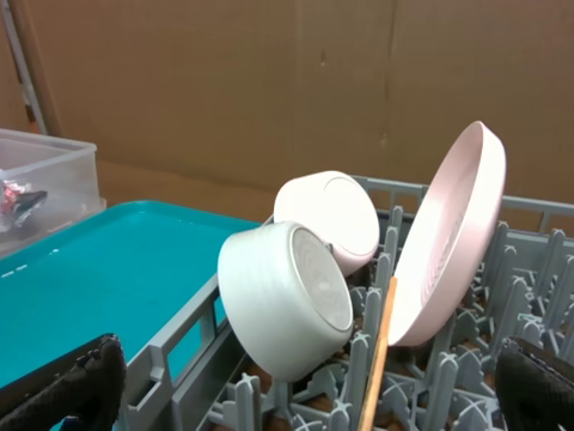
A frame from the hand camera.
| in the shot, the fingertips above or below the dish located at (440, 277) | below |
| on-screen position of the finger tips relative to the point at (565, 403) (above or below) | above |
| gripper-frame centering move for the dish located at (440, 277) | 2.9 in to the right; 2.1 in down |
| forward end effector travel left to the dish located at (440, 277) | 4.6 in |
